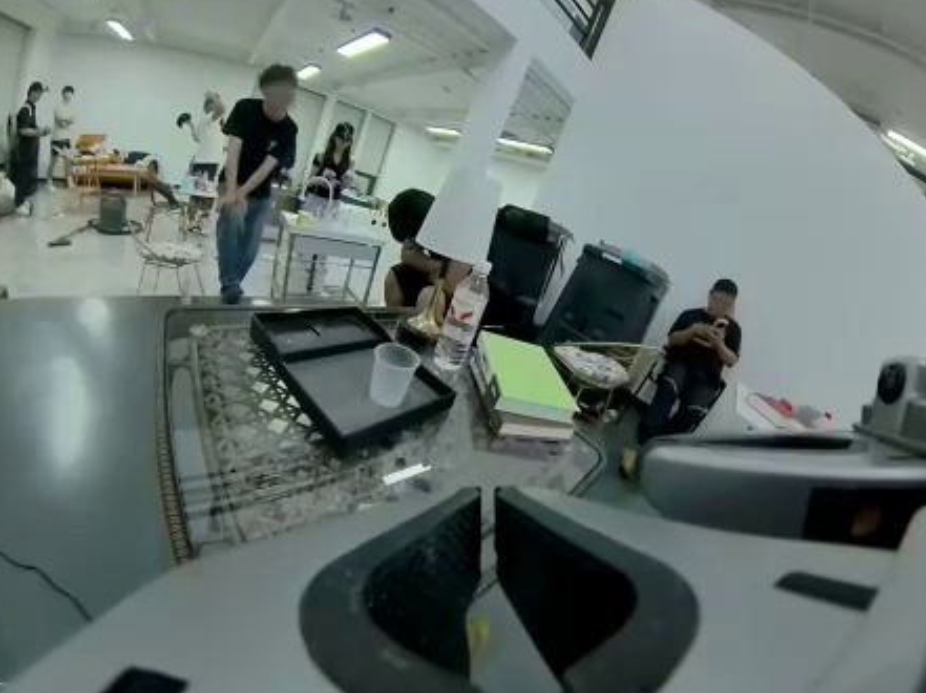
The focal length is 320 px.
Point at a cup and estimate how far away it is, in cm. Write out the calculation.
Location: (391, 385)
Opposite edges: (377, 401), (400, 347)
Span in the image = sqrt((400 - 377)^2 + (401 - 347)^2) = 59 px
Actual span: about 8.9 cm
Depth = focal length * actual span / span in the image = 320 * 8.9 / 59 = 48.3 cm
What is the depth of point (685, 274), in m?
2.15
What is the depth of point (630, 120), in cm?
231.9
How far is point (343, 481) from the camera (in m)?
0.33
